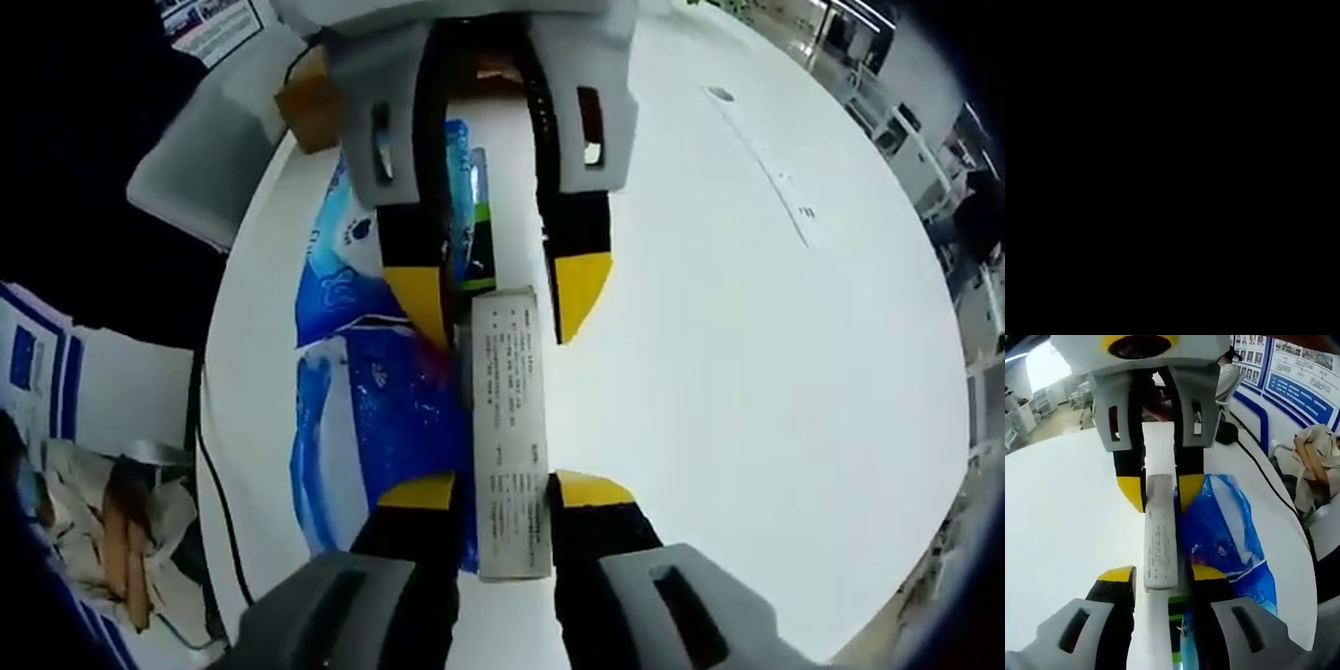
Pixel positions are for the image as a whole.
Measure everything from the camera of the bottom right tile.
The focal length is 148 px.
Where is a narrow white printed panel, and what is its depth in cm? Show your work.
Pixel: (1161, 534)
Edge pixels: (1145, 531), (1175, 531)
Size in pixels = 1175 - 1145 = 30 px
True size ~ 2.6 cm
Depth = focal length * true size / size in pixels = 148 * 2.6 / 30 = 12.8 cm
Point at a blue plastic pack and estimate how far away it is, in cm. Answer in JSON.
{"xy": [1227, 537], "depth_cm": 13.1}
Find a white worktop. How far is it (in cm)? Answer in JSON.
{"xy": [1039, 530], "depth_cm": 17.9}
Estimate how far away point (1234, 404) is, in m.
2.075
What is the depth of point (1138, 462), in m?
0.112
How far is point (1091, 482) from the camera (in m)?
0.236
